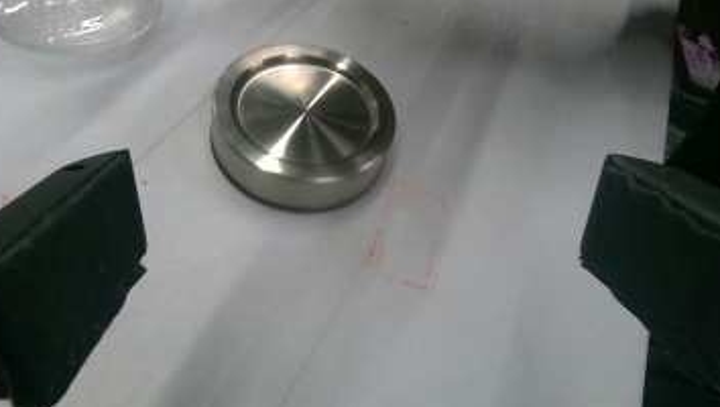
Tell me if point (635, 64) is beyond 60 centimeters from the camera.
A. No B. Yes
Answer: A.
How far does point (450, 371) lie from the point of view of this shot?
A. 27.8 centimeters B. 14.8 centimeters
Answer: B.
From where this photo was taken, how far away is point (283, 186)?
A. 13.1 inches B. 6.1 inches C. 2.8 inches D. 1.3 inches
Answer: B.
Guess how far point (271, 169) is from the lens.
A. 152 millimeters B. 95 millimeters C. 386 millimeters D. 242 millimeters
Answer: A.
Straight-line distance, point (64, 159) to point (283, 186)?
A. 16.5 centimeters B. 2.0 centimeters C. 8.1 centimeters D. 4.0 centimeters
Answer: C.
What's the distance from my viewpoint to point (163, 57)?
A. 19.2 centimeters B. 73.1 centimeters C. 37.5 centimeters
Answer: A.
